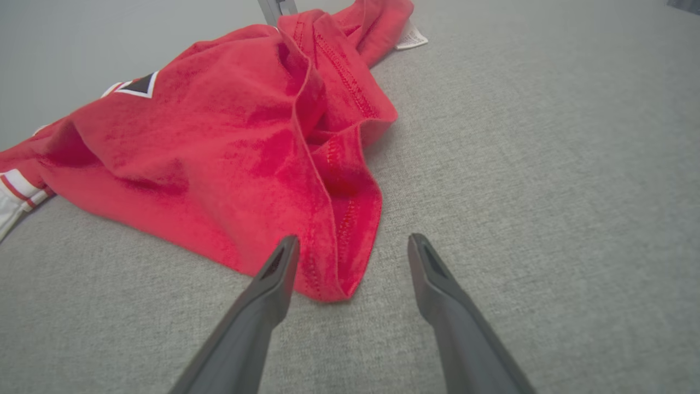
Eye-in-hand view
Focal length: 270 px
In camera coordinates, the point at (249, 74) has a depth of 16.4cm.
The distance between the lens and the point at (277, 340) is 10.5cm.
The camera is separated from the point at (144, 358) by 11.3cm.
